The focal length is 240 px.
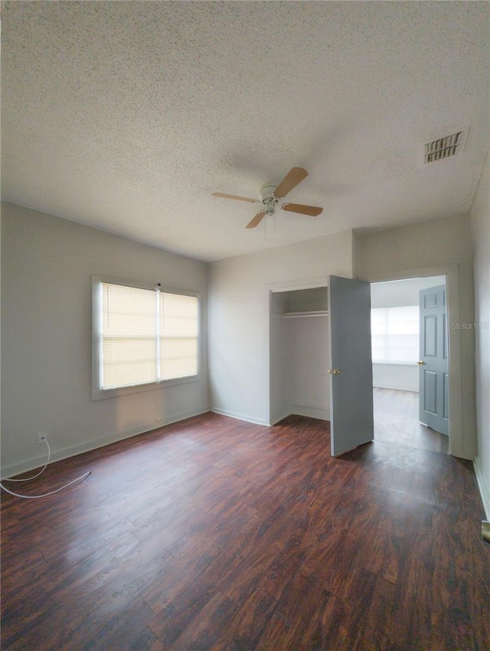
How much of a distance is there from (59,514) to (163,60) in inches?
126

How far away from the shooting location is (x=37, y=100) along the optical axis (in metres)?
1.46

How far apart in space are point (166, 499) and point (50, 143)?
9.87 feet

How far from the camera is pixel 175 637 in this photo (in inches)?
46.3

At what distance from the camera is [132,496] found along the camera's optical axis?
2225 mm

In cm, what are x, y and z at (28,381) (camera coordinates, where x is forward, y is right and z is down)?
(266, -236, 61)

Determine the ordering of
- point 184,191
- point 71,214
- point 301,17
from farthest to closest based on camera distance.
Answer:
point 71,214
point 184,191
point 301,17

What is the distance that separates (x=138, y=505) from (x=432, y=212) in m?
4.29

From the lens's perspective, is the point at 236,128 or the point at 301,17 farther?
the point at 236,128

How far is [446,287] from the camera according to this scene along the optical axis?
2920mm

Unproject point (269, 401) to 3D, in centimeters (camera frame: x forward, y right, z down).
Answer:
(392, 39, 123)

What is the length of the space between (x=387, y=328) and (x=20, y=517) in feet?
25.9

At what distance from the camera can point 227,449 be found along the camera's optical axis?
312 centimetres

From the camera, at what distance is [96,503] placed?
214cm

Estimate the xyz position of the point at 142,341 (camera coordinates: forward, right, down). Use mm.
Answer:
(3719, -1569, 245)

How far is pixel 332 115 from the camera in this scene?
1572 mm

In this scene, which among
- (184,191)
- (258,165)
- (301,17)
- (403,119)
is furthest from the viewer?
(184,191)

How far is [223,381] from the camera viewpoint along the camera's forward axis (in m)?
4.51

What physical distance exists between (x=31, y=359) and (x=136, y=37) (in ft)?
9.70

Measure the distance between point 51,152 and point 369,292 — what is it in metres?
3.67

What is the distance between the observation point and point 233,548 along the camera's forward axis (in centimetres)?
167

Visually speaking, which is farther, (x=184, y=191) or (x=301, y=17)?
(x=184, y=191)

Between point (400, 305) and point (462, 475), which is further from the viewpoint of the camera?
point (400, 305)
